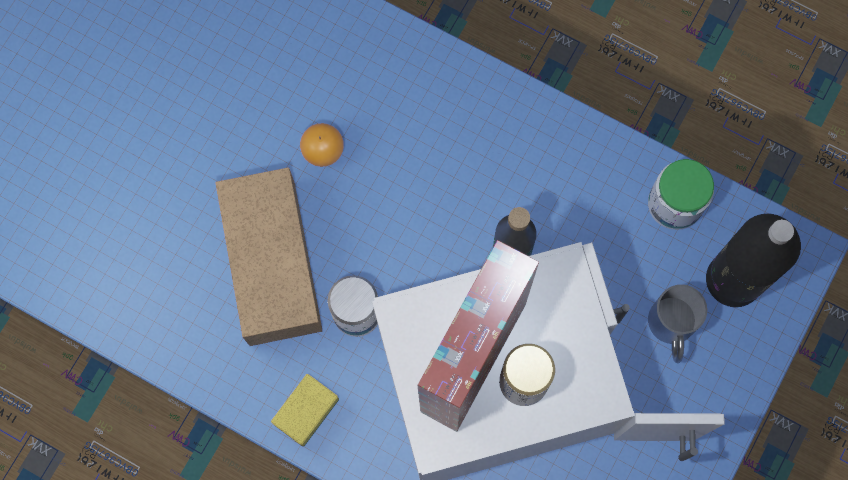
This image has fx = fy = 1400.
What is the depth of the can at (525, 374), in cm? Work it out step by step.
True size ≈ 6.5 cm
Edge pixels: (503, 363), (549, 386)
Size in pixels = √((549 − 503)² + (386 − 363)²) = 51 px
Distance from the camera = focal length × true size ÷ size in pixels = 1400 × 6.5 ÷ 51 = 178.4 cm
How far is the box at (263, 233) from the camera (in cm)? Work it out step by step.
True size ≈ 25.3 cm
Edge pixels: (252, 174), (283, 339)
Size in pixels = √((283 − 252)² + (339 − 174)²) = 168 px
Distance from the camera = focal length × true size ÷ size in pixels = 1400 × 25.3 ÷ 168 = 210.8 cm
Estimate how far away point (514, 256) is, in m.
1.64
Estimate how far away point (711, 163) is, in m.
2.88
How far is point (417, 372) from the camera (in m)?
1.88
